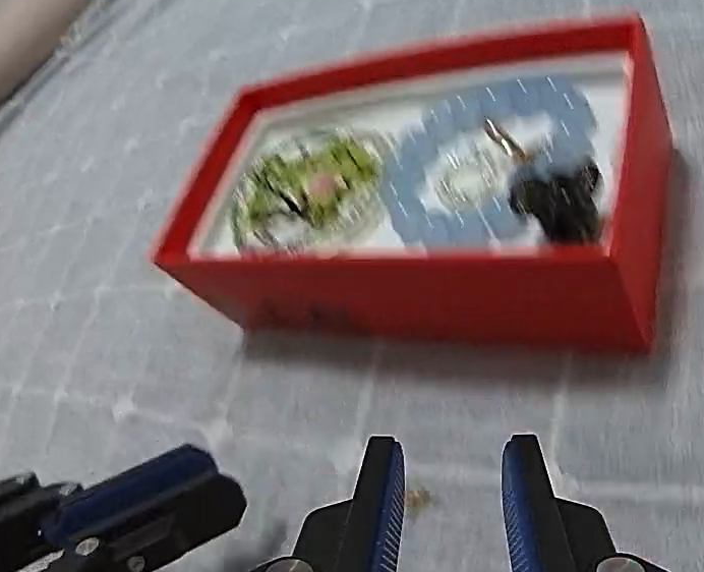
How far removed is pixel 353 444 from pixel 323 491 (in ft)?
0.066

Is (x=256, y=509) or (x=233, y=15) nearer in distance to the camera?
(x=256, y=509)

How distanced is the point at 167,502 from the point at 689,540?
5.59 inches

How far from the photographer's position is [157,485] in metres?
0.173

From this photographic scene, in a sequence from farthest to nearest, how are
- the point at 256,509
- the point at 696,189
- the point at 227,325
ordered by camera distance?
the point at 227,325 → the point at 256,509 → the point at 696,189

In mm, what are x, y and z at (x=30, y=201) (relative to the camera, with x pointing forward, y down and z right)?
(568, -84, -326)

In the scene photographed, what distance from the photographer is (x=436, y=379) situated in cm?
21.0

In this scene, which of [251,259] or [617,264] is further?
[251,259]

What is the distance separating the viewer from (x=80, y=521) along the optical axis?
16.5cm

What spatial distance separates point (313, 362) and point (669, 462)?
5.51 inches

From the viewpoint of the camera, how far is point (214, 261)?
21.7 centimetres

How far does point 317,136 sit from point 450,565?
6.67 inches

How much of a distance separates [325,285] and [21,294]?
368 mm

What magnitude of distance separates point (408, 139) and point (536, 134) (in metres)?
0.049

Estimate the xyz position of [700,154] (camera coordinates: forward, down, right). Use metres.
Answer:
(0.196, -0.048, 0.123)

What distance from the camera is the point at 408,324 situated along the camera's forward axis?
0.210 meters

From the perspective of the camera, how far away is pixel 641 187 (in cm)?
16.0

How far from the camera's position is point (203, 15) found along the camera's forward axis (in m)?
0.559

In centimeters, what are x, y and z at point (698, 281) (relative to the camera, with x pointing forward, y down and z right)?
(17.3, -0.2, 10.6)

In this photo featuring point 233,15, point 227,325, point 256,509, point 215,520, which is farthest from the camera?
point 233,15

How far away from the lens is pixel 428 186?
20.5cm

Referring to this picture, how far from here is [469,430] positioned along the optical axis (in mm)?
194

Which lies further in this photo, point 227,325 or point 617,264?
point 227,325
